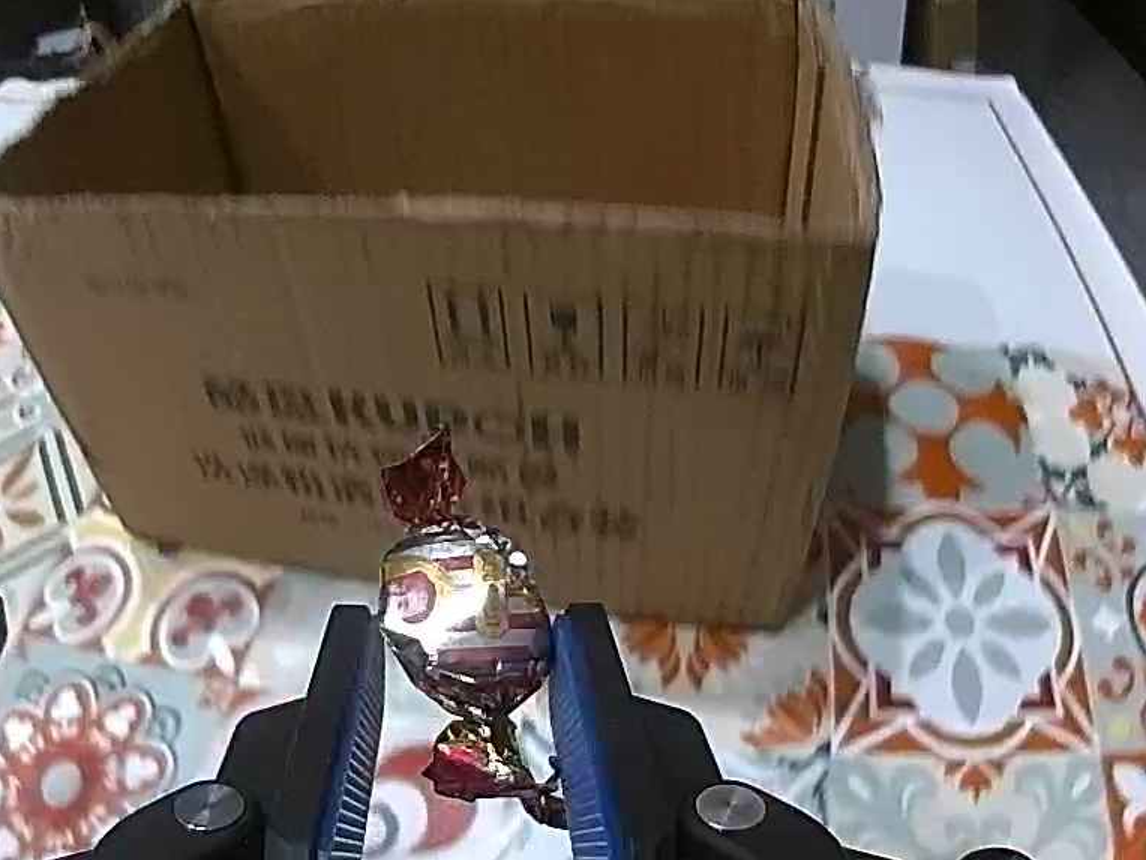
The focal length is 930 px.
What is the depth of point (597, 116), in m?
0.313
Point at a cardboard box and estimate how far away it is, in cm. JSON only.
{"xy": [564, 219], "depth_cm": 17.8}
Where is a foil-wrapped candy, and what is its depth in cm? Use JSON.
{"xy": [464, 619], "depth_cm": 11.1}
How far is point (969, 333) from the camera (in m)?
0.356
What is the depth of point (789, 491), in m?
0.216
